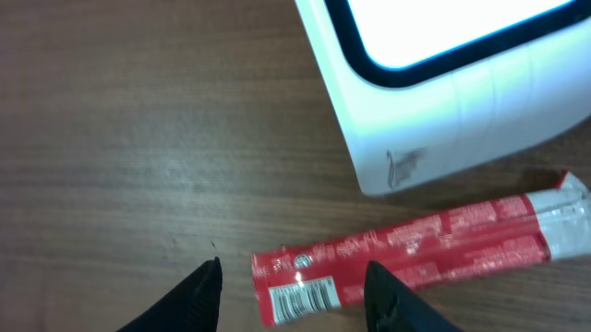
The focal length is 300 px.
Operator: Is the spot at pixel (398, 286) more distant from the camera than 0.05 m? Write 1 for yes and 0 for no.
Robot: 1
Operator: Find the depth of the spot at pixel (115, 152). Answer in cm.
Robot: 18.7 cm.
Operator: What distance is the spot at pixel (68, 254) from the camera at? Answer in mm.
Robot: 180 mm.
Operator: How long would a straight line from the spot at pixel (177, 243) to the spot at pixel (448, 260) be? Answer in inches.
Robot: 5.3 in.
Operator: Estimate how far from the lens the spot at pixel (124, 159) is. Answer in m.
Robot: 0.185 m.
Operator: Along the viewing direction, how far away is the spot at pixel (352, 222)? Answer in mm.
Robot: 146 mm.
